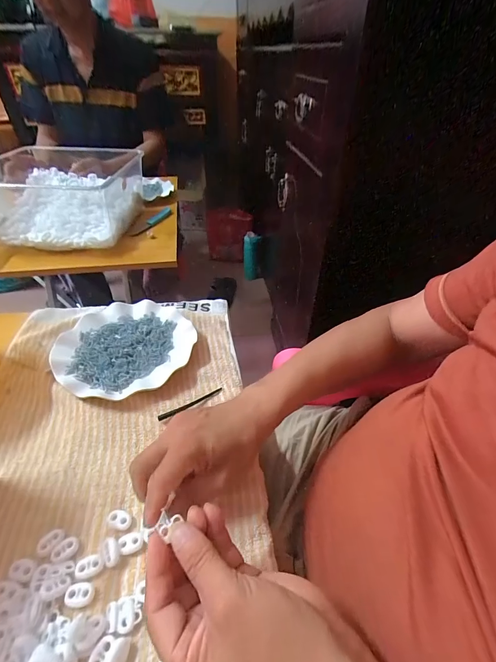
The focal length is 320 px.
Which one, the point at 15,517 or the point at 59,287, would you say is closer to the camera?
the point at 15,517

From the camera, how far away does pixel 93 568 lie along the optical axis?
26.6 centimetres

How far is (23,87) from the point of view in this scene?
117.3cm

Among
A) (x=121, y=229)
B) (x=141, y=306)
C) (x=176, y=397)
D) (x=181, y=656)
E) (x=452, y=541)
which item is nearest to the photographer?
(x=181, y=656)

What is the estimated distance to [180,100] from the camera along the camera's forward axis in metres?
1.36

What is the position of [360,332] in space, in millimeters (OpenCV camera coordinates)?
(139, 2, 390)

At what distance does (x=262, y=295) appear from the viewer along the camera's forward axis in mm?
1473

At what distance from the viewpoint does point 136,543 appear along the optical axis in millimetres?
280

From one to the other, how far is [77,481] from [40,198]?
697 millimetres

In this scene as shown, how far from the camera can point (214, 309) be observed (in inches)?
21.04

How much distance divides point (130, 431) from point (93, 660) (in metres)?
0.18

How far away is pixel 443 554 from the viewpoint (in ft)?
0.68

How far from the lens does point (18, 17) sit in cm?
128.0

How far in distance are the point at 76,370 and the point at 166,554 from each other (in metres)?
0.27

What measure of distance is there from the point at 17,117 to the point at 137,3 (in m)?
0.69

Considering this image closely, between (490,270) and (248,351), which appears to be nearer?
(490,270)

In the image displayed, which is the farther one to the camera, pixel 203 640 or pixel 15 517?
pixel 15 517

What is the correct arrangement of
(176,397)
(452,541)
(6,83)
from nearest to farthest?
(452,541) < (176,397) < (6,83)

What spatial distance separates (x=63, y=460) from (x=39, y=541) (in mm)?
77

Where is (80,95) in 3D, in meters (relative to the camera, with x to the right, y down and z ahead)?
(-0.517, -0.725, 0.975)

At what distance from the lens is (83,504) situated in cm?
30.9

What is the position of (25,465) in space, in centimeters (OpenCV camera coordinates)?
(-23.5, 14.1, 33.3)

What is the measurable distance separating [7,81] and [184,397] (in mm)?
1551
